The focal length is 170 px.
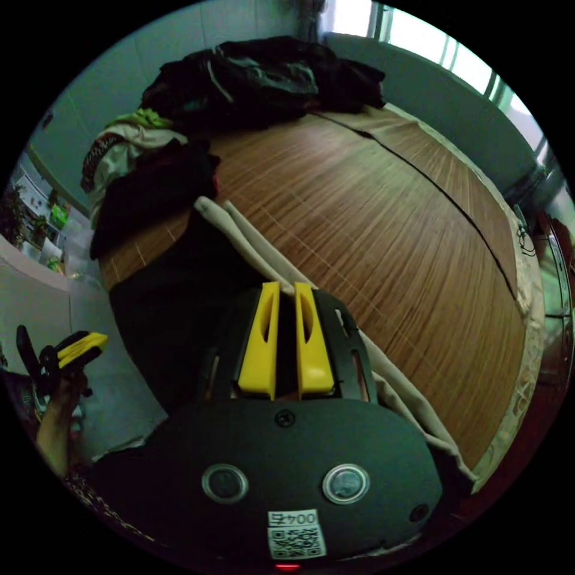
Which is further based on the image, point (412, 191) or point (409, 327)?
point (412, 191)

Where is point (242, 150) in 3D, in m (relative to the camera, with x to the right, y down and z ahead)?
(-0.115, -0.345, 0.308)

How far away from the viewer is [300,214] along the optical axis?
261 millimetres

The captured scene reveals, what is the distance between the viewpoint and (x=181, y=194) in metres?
0.227

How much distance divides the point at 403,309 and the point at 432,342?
0.084 m

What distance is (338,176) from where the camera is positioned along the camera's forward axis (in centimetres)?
29.0

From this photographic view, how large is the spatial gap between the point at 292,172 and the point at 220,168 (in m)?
0.159

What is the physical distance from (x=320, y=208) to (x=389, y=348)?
0.250 metres

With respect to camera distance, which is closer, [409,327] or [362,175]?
[409,327]

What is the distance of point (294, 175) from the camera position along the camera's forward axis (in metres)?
0.285

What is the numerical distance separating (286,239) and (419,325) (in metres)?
0.255

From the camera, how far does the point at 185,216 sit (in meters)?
0.226

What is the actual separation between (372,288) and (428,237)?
197mm

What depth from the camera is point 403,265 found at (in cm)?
24.6

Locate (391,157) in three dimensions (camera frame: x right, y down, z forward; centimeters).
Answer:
(28.7, -38.5, 32.9)

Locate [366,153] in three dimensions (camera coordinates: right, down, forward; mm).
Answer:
(201, -366, 322)

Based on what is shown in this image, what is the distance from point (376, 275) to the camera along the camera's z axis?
0.240 meters

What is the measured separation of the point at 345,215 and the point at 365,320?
0.177m

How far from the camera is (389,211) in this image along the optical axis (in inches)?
10.76

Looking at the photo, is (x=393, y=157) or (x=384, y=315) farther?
(x=393, y=157)

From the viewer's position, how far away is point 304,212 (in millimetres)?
263
